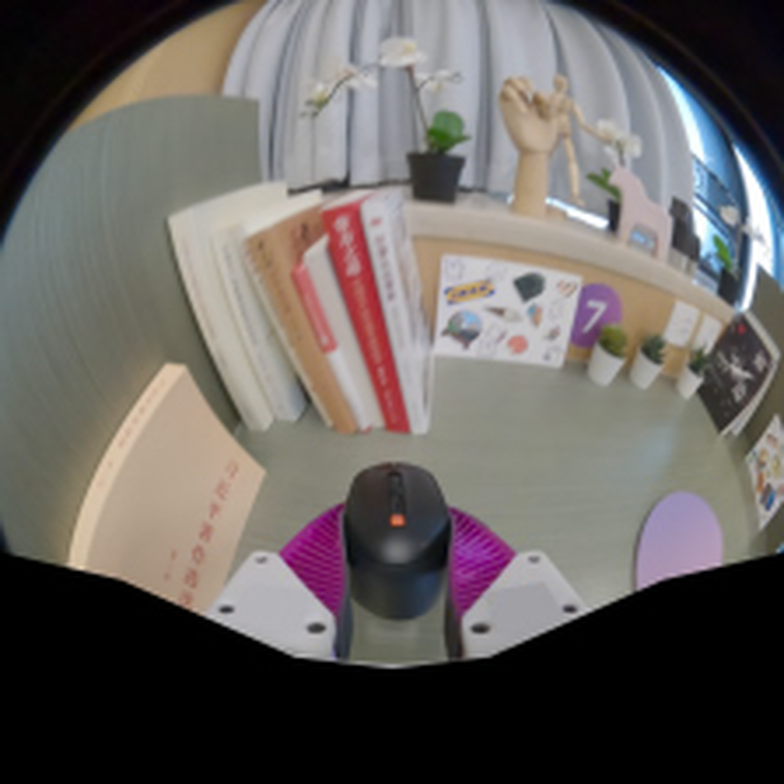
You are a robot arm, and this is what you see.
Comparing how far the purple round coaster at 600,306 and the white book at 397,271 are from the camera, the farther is the purple round coaster.
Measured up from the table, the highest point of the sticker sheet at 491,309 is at 139 millimetres.
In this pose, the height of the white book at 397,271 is 241 millimetres.
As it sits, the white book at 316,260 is 202 millimetres tall.
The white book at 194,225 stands 259 millimetres high.
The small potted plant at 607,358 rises 92 millimetres from the table.
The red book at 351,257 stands 240 millimetres high.
